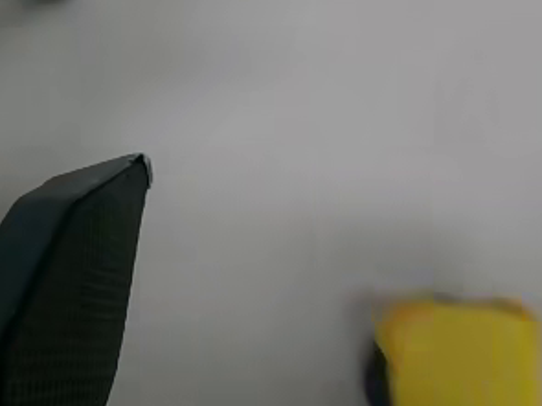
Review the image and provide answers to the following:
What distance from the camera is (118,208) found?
0.297 ft

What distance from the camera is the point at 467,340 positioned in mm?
149

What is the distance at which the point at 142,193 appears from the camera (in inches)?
4.02

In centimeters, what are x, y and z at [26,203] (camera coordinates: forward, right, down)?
(7.9, -2.6, 0.0)

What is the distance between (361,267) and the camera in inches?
6.77

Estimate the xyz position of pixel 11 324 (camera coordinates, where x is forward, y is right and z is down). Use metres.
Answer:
(0.065, -0.022, 0.010)

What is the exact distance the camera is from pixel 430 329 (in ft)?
0.495

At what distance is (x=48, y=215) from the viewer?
7.6 centimetres

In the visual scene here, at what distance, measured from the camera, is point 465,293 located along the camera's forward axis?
16.7cm

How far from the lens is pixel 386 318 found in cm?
15.6

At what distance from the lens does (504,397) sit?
145mm
